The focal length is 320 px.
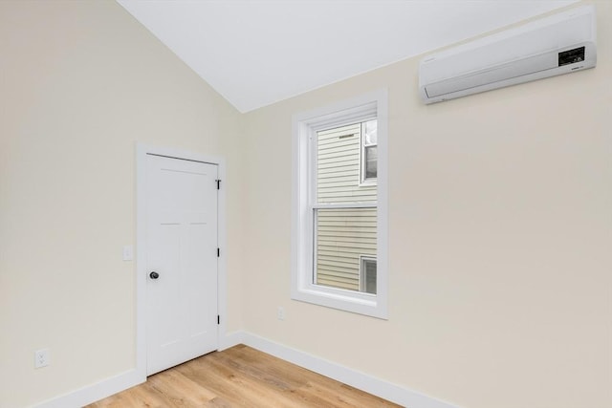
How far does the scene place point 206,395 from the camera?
2.57 metres

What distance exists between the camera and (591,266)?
1.77m

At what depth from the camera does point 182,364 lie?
10.1 ft

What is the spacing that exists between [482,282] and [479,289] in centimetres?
5

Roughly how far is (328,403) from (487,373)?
1142 millimetres

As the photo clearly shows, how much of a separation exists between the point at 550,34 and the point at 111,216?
10.6ft

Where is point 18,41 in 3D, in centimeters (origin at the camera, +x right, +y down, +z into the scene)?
(-197, -111, 222)

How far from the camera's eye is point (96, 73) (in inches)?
102

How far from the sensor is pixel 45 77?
7.63 feet

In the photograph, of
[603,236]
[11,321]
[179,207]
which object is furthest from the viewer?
[179,207]

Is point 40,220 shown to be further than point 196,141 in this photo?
No

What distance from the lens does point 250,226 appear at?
11.9ft

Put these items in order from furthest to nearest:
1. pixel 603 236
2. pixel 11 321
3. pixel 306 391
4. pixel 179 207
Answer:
pixel 179 207 → pixel 306 391 → pixel 11 321 → pixel 603 236

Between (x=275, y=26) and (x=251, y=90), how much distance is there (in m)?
0.86

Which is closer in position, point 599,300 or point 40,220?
point 599,300

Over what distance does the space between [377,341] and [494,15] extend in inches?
94.6

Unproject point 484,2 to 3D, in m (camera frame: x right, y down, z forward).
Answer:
(1.08, -1.22, 1.96)

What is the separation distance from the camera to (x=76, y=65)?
97.5 inches

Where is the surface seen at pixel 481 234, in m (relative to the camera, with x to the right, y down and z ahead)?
(1.15, 0.20, 2.12)

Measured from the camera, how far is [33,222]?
226 cm

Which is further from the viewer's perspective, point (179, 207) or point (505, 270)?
point (179, 207)

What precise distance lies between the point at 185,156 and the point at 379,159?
184 cm

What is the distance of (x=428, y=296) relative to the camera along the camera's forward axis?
2.32 metres
